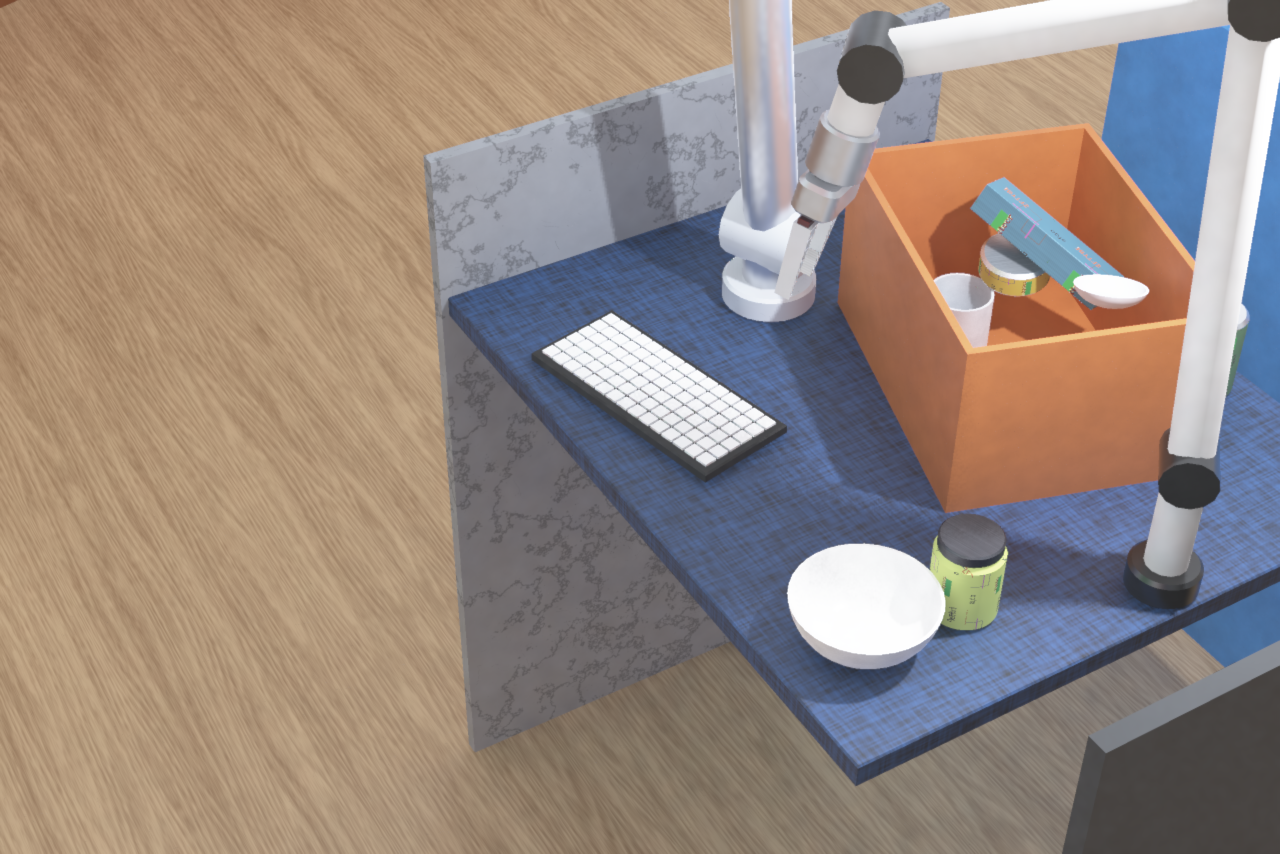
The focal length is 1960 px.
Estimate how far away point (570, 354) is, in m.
2.344
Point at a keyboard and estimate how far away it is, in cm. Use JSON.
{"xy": [659, 395], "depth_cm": 228.5}
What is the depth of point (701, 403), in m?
2.274
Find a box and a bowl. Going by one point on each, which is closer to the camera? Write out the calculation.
Box: pixel (1039, 236), depth ≈ 226.7 cm
Bowl: pixel (865, 605), depth ≈ 203.7 cm
Depths: 203.7 < 226.7
Closer to the camera: bowl
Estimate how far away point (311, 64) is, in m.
4.621
